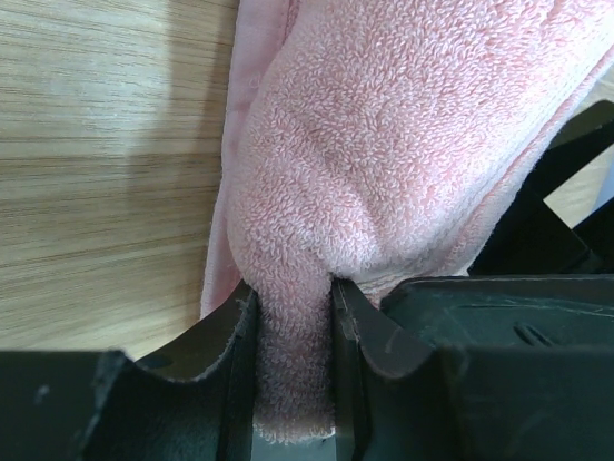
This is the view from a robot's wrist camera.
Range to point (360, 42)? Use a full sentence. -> The distance from the camera to point (360, 42) is 12.0cm.
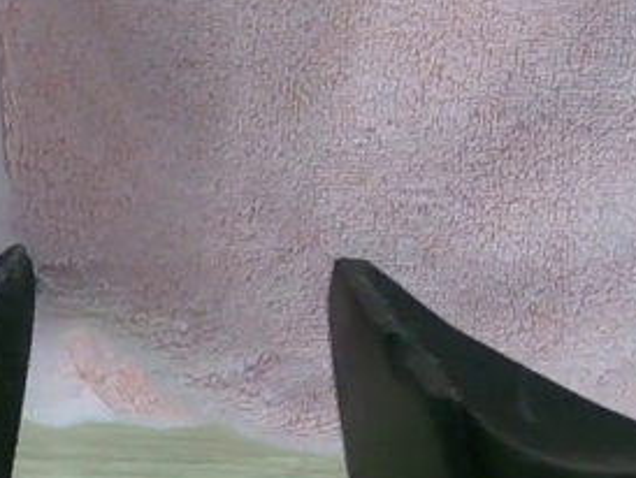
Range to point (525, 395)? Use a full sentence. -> The distance from the camera to point (525, 395) is 9.3cm.
